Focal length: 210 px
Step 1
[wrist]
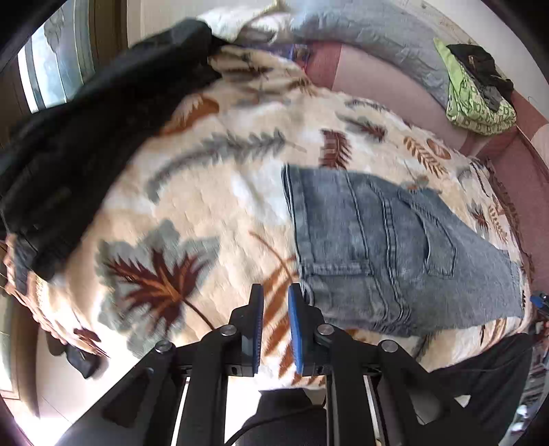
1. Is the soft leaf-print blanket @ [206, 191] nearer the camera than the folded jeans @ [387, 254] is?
nope
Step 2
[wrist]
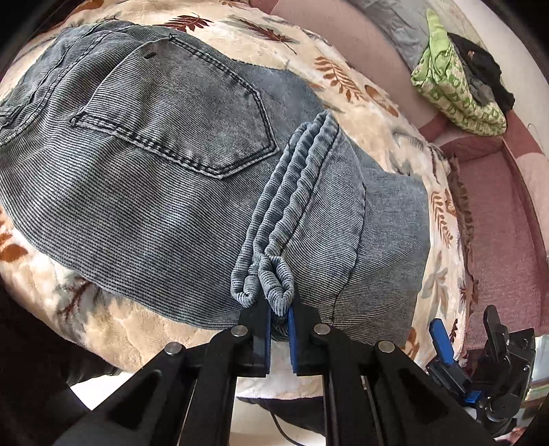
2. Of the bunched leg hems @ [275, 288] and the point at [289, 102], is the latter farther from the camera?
yep
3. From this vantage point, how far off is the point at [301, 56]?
Roughly 26.5 centimeters from the viewpoint.
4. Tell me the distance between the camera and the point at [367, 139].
I'd estimate 25.8 centimeters.
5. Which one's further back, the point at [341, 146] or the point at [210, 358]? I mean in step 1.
The point at [341, 146] is the farther one.
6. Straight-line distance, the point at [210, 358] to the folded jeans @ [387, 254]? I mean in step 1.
About 18.5 centimeters.
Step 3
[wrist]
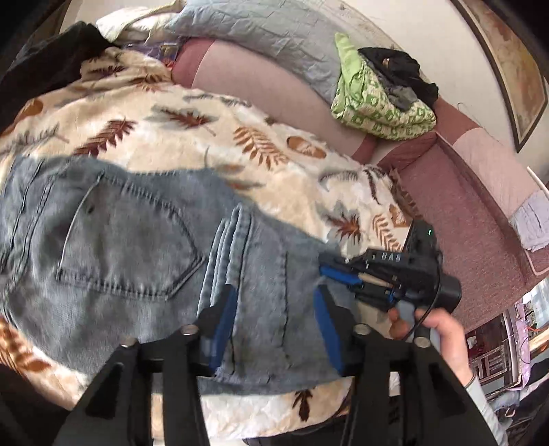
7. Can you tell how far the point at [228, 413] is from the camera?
The point at [228, 413] sits about 13.4 centimeters away.
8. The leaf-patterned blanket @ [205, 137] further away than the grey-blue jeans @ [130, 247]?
yep
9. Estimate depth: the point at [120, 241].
Estimated at 14.1 centimeters.
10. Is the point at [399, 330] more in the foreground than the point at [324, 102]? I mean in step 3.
yep
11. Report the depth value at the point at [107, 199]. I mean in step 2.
7.0 centimeters or so.
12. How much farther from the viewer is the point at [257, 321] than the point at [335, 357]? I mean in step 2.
By about 2.4 centimeters.
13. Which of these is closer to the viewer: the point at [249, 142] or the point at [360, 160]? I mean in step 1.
The point at [249, 142] is closer to the camera.
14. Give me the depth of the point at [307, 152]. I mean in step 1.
About 29.5 centimeters from the camera.
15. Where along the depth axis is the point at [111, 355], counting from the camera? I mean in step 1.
Approximately 12.9 centimeters.
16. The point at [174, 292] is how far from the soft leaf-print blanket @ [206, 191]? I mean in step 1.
The distance is about 11.5 centimeters.
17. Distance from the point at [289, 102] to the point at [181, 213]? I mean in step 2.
It comes to 15.3 centimeters.
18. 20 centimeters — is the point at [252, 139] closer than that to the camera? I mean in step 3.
nope
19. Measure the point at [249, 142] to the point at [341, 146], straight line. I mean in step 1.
Close to 16.5 centimeters.
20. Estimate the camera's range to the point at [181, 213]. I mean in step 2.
That's 9.4 centimeters.
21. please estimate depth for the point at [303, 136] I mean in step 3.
Its depth is about 59.8 centimeters.
